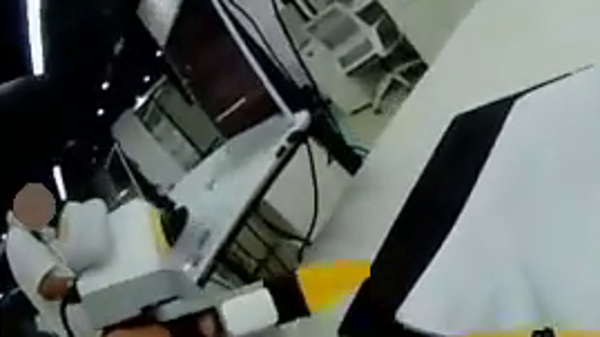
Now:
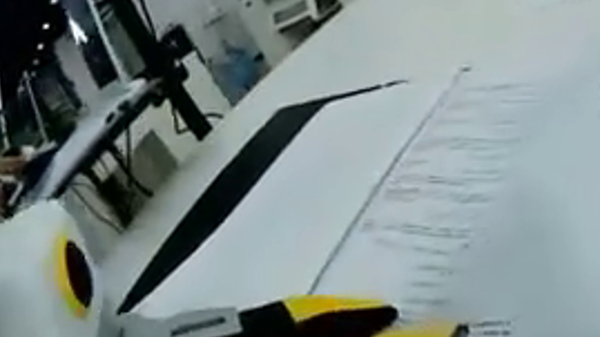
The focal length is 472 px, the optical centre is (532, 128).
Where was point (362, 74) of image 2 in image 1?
[538, 69]
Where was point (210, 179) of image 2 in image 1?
[405, 190]
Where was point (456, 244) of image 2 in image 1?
out of view
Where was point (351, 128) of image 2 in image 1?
[568, 111]
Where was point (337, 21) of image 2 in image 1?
[460, 37]
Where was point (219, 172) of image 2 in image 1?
[415, 181]
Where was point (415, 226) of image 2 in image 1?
out of view
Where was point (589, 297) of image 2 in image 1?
out of view
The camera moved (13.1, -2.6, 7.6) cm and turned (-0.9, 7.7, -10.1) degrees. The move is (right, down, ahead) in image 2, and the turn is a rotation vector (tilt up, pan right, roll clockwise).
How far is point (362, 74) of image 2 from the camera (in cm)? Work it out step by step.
Same point in image 1: (538, 69)
Lens distortion: too large to triangulate
Depth ≈ 49.3 cm
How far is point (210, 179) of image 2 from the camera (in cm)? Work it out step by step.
Same point in image 1: (405, 190)
Lens distortion: too large to triangulate
Depth ≈ 43.8 cm
